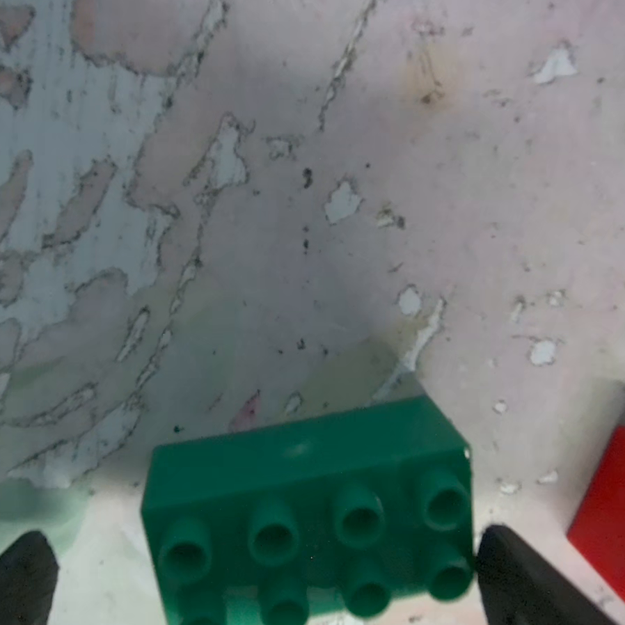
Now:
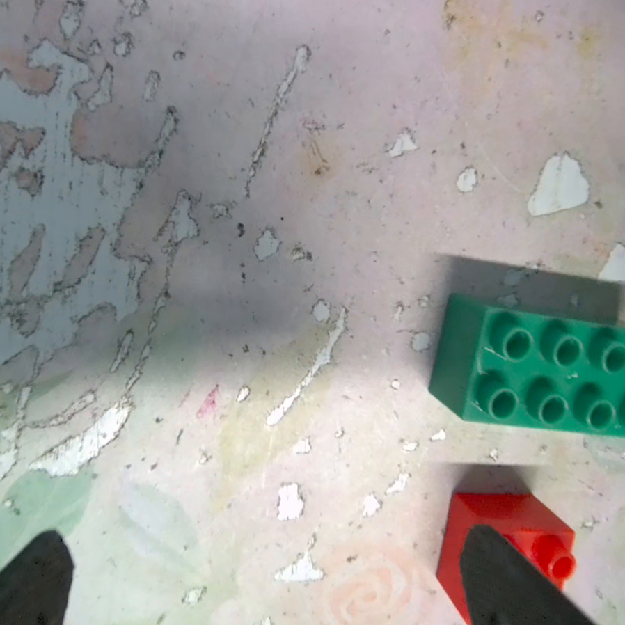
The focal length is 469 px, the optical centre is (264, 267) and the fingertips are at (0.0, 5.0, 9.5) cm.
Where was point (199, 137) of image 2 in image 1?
[257, 35]
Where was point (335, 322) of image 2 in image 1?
[427, 318]
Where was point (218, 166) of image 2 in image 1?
[283, 81]
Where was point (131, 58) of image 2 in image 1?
out of view
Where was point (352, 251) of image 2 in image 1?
[463, 220]
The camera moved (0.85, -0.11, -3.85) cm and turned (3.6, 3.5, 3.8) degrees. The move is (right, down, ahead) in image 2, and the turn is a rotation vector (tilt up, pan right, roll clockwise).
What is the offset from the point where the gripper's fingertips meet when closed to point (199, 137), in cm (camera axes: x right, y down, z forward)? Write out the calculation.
Match in image 1: (257, 35)
Lens distortion: small
With the camera's turn undone = (257, 35) rotated by (-3.6, -3.5, -3.8) degrees = (215, 72)
Disparity in y = 72 - 137 = -65 px
Pixels from centre = 72 - 267 = -195 px
Depth = (focal length * move down - pixels from centre * move ahead) / disparity = (469 * (-0.11) - (-195) * (-3.85)) / (-65) = (-51.59 - 750.75) / (-65) = -802.34 / (-65) = 12.3 cm
Right of the camera ≈ -1.7 cm
Down from the camera ≈ -3.2 cm
From the fingertips = (right, down, depth) - fingertips = (-1.7, -3.2, 12.3) - (0.0, 5.0, 9.5) = (-1.7, -8.2, 2.8) cm
Between the fingers? no
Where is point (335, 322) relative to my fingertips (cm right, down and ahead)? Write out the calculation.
Match in image 1: (427, 318)
Lens distortion: small
With the camera's turn undone = (427, 318) rotated by (-3.6, -3.5, -3.8) degrees = (401, 337)
Disparity in x = 401 - 335 = 66 px
Pixels from centre = 401 - 264 = 137 px
Depth = (focal length * move right - pixels from centre * move ahead) / disparity = (469 * 0.85 - 137 * (-3.85)) / 66 = (398.65 - (-527.45)) / 66 = 926.1 / 66 = 14.0 cm
Right of the camera = (x - centre x) * depth / focal length = (335 - 264) * 14.0 / 469 = 2.1 cm
Down from the camera = (y - centre y) * depth / focal length = (322 - 267) * 14.0 / 469 = 1.6 cm
From the fingertips = (right, down, depth) - fingertips = (2.1, 1.6, 14.0) - (0.0, 5.0, 9.5) = (2.1, -3.4, 4.5) cm
Between the fingers? no
